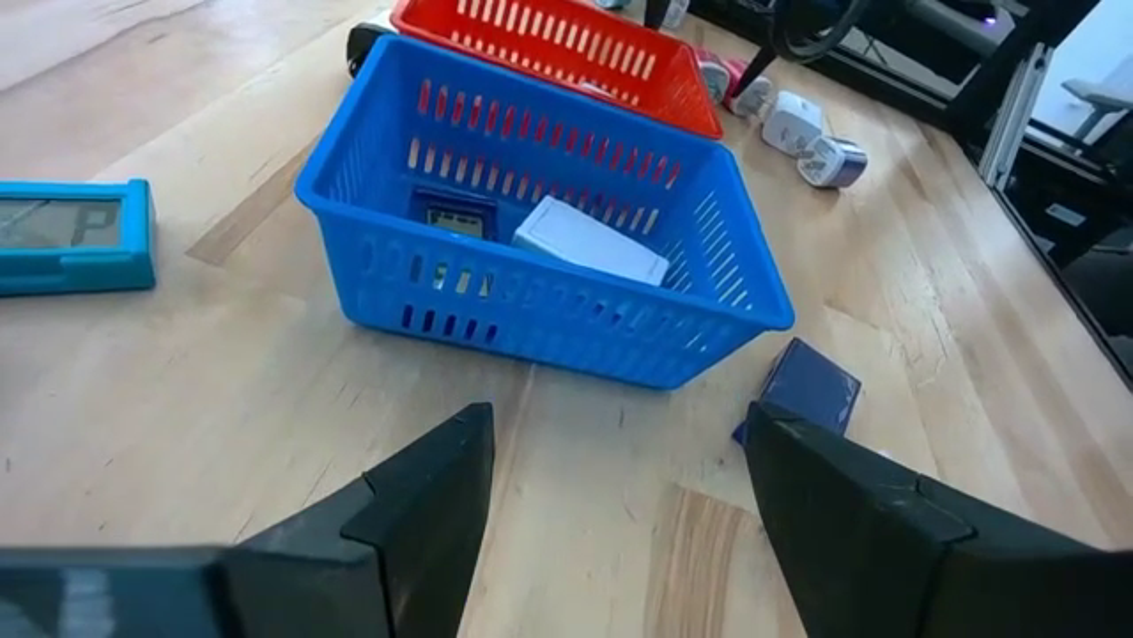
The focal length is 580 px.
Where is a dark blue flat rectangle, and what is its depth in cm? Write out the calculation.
Position in the image: (809, 385)
Opposite edges: (773, 367), (856, 402)
Apparent size = √((856 − 773)² + (402 − 367)²) = 90 px
Actual size ≈ 3.8 cm
Depth = focal length × actual size ÷ apparent size = 580 × 3.8 ÷ 90 = 24.5 cm
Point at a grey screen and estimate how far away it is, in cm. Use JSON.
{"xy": [66, 231], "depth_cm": 16.6}
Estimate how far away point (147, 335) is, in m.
0.166
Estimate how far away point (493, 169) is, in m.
0.254
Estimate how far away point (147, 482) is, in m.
0.141
